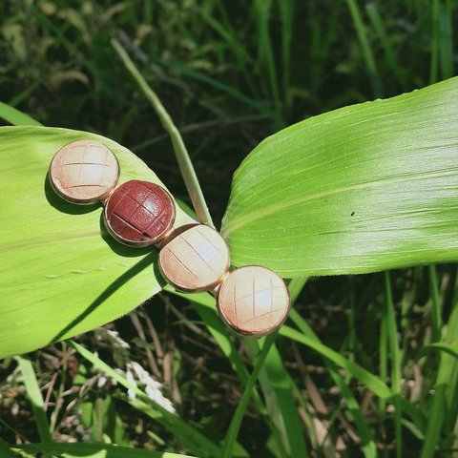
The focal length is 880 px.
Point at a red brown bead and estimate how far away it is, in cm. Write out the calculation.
Location: (139, 213)
Edges: (105, 218), (174, 207)
Apparent size = √((174 - 105)² + (218 - 207)²) = 70 px
True size ≈ 1.9 cm
Depth = focal length × true size / apparent size = 880 × 1.9 / 70 = 23.9 cm
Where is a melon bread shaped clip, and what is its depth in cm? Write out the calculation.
Location: (175, 243)
Edges: (58, 152), (281, 323)
Apparent size = √((281 - 58)² + (323 - 152)²) = 281 px
True size ≈ 7.7 cm
Depth = focal length × true size / apparent size = 880 × 7.7 / 281 = 24.1 cm
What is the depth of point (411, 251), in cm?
23.3
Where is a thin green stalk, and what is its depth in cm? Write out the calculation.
Location: (175, 138)
Edges: (114, 39), (213, 226)
Apparent size = √((213 - 114)² + (226 - 39)²) = 212 px
True size ≈ 5.5 cm
Depth = focal length × true size / apparent size = 880 × 5.5 / 212 = 22.8 cm
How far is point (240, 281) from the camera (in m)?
0.234
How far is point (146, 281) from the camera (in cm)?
24.9
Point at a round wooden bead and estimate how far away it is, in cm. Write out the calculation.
Location: (253, 301)
Edges: (219, 288), (287, 313)
Apparent size = √((287 - 219)² + (313 - 288)²) = 72 px
True size ≈ 1.9 cm
Depth = focal length × true size / apparent size = 880 × 1.9 / 72 = 23.2 cm
